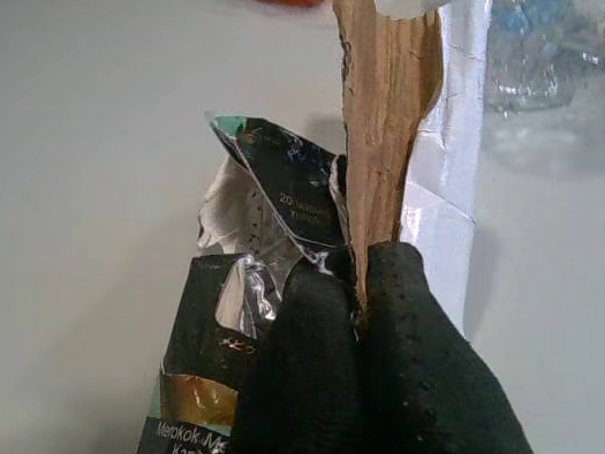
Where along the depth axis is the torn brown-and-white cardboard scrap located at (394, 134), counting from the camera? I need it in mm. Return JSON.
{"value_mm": 124}

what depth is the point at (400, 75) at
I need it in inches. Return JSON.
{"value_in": 5}

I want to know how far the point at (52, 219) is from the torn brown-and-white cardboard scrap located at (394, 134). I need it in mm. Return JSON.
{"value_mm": 146}

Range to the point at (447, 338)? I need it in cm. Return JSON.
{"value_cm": 7}

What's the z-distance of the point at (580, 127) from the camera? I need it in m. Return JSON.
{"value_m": 0.17}

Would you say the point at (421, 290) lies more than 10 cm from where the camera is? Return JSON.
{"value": false}

